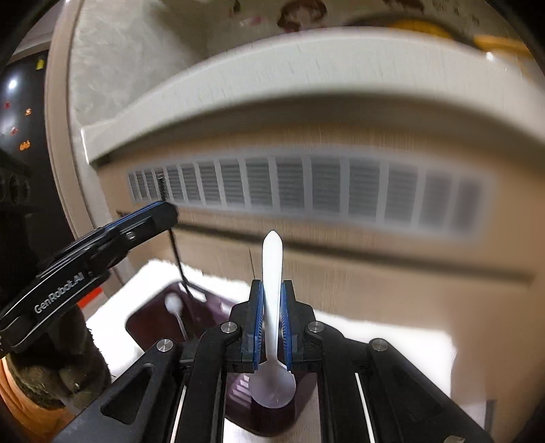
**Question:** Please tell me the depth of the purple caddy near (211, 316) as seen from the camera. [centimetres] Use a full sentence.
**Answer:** The distance from the camera to the purple caddy near (211, 316) is 19.2 centimeters.

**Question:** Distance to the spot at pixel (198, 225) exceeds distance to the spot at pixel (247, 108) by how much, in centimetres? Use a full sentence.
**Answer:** The offset in depth of the spot at pixel (198, 225) relative to the spot at pixel (247, 108) is 12.8 centimeters.

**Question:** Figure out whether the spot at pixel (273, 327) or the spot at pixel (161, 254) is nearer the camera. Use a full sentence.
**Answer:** Of the spot at pixel (273, 327) and the spot at pixel (161, 254), the one nearer the lens is the spot at pixel (273, 327).

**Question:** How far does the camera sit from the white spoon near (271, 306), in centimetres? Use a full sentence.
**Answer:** The white spoon near (271, 306) appears at a camera distance of 11.4 centimeters.

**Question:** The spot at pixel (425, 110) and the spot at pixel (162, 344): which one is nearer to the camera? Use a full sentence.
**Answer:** Between the spot at pixel (425, 110) and the spot at pixel (162, 344), the one more in the foreground is the spot at pixel (162, 344).

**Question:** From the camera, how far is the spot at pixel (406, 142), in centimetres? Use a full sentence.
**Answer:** Along the camera's viewing axis, the spot at pixel (406, 142) is 14.5 centimeters out.

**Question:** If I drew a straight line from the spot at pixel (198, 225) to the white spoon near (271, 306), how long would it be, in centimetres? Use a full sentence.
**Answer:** The distance of the spot at pixel (198, 225) from the white spoon near (271, 306) is about 24.3 centimeters.

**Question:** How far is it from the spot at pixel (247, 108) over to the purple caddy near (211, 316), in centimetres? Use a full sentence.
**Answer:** In the real scene, the spot at pixel (247, 108) and the purple caddy near (211, 316) are separated by 21.8 centimeters, point to point.

